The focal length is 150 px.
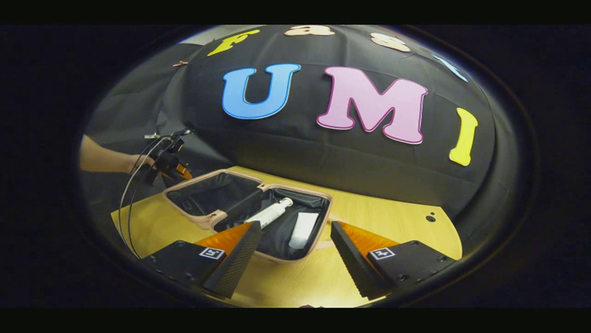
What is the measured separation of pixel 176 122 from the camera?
549 millimetres

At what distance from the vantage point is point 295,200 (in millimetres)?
486

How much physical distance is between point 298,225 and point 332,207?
183 mm

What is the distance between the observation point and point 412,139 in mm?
391

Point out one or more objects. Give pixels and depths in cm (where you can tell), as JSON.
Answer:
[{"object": "pink suitcase", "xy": [208, 193]}, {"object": "yellow wooden table", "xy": [392, 217], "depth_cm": 45.1}, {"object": "white pump bottle", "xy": [273, 212], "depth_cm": 38.9}, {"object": "white tube", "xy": [304, 229], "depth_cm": 34.1}]

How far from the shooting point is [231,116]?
516 millimetres

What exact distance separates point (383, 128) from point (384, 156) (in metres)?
0.114

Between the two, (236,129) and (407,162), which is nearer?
(407,162)

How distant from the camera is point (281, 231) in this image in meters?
0.360

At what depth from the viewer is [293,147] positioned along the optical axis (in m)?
0.553

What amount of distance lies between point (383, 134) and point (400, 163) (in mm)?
141

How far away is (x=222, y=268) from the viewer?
0.193ft

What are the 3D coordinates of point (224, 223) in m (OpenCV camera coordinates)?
(-0.181, 0.150, 0.314)

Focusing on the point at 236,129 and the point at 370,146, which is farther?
the point at 236,129

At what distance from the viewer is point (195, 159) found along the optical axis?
23.02 inches

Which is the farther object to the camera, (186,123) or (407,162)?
(186,123)

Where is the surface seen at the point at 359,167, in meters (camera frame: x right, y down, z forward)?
(0.238, -0.011, 0.516)

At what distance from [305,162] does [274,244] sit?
370mm
